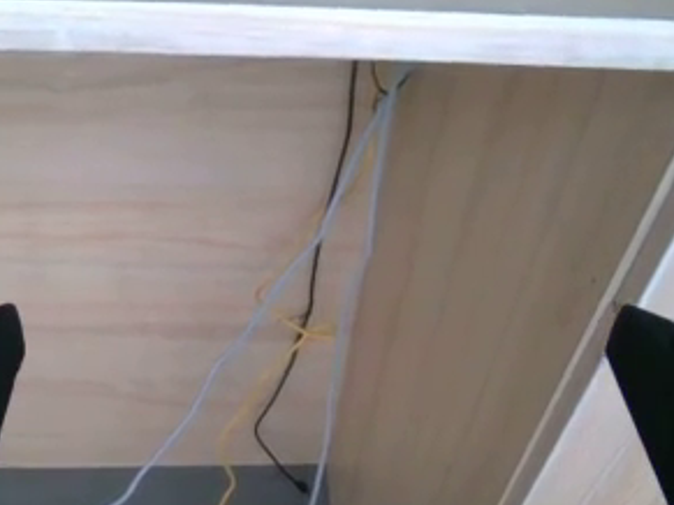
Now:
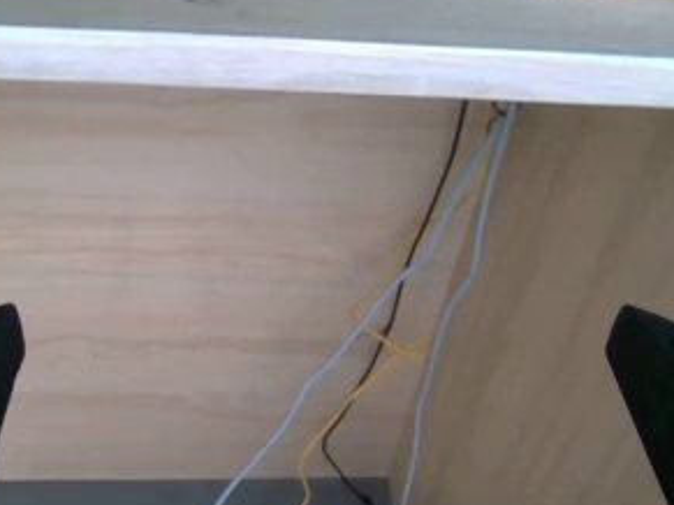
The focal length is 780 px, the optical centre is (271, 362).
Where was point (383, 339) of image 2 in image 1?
[294, 323]
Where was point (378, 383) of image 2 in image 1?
[303, 368]
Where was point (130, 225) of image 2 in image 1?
[35, 211]
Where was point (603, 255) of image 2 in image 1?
[459, 230]
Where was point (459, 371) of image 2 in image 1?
[368, 354]
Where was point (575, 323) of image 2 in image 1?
[441, 299]
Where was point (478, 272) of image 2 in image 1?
[380, 253]
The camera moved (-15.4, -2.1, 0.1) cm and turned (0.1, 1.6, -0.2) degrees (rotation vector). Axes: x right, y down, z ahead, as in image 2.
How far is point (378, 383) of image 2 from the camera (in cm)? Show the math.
In image 1: (303, 368)
Lens distortion: small
Corrected for the turn = (303, 368) rotated by (-0.1, -1.6, 0.2) degrees = (281, 369)
Shift in x = 281 - 378 = -97 px
Pixels from centre = 281 - 271 = 10 px
Depth = (focal length * move right - pixels from centre * move ahead) / shift = (780 * (-15.4) - 10 * 0.1) / (-97) = (-12012 - 1) / (-97) = -12013 / (-97) = 123.8 cm
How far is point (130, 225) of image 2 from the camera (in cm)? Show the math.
In image 1: (35, 211)
Lens distortion: small
Corrected for the turn = (35, 211) rotated by (-0.1, -1.6, 0.2) degrees = (12, 210)
Shift in x = 12 - 130 = -118 px
Pixels from centre = 12 - 271 = -259 px
Depth = (focal length * move right - pixels from centre * move ahead) / shift = (780 * (-15.4) - (-259) * 0.1) / (-118) = (-12012 - (-25.9)) / (-118) = -11986.1 / (-118) = 101.6 cm
